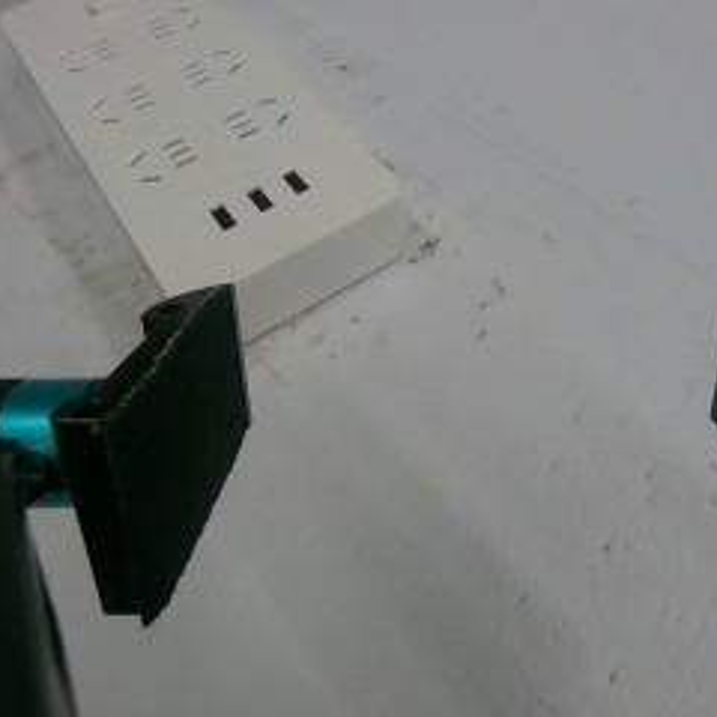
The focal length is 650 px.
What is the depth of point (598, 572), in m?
0.178
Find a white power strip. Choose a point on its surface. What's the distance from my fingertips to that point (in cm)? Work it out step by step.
Where the fingertips would meet: pixel (480, 395), depth ≈ 11.2 cm
White power strip: pixel (252, 198), depth ≈ 22.3 cm
Forward = object depth − fingertip depth = 22.3 − 11.2 = 11.1 cm
Right of the fingertips ≈ -6.9 cm
Down from the fingertips ≈ -6.1 cm
Straight-line distance = √(forward² + right² + down²) = √(11.1² + (-6.9)² + (-6.1)²) = 14.4 cm
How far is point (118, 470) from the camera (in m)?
0.073
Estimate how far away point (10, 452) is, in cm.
7.9
